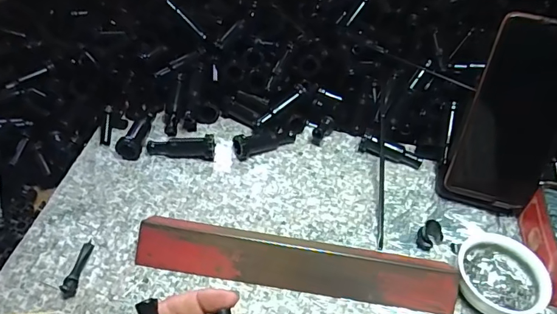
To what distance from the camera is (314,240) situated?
15.99 inches

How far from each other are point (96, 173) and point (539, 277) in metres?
0.406

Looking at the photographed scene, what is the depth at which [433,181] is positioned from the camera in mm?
470

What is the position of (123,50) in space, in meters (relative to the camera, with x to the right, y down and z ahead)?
(-0.169, -0.116, 0.491)

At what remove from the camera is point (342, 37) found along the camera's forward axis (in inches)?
20.74

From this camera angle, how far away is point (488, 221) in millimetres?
442

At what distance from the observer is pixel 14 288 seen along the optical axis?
349 millimetres

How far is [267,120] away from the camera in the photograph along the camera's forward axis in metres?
0.480

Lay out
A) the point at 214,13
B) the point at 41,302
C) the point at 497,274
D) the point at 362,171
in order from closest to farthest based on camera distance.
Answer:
1. the point at 41,302
2. the point at 497,274
3. the point at 362,171
4. the point at 214,13

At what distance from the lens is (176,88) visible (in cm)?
48.9

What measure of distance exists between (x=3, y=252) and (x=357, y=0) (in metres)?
0.467

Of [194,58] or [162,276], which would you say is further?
[194,58]

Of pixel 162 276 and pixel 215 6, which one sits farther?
pixel 215 6

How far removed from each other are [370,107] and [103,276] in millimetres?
326

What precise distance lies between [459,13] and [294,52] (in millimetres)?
201

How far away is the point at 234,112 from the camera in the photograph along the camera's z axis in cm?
50.5

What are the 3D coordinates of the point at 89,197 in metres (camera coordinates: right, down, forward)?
(-0.174, 0.037, 0.416)

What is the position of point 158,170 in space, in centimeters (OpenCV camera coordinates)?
(-11.9, 1.4, 44.8)

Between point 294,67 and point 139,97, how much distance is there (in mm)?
176

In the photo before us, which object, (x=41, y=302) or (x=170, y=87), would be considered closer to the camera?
(x=41, y=302)

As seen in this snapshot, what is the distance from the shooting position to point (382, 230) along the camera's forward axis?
0.417 m

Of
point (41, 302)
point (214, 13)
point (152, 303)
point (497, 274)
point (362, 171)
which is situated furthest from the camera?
point (214, 13)

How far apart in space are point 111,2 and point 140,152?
11.57 inches
